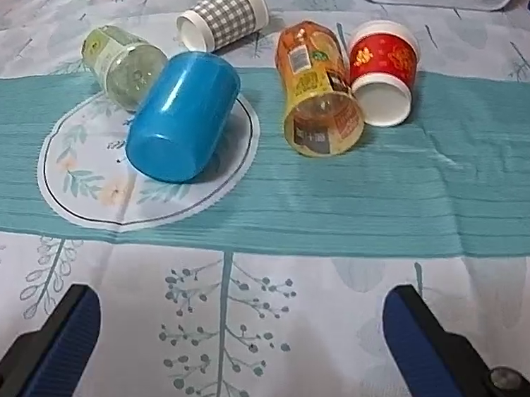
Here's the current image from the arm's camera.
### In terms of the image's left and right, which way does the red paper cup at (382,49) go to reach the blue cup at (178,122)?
Left

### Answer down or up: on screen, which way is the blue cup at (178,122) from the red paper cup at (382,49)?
Down

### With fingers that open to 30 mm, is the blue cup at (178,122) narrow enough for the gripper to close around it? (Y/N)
N

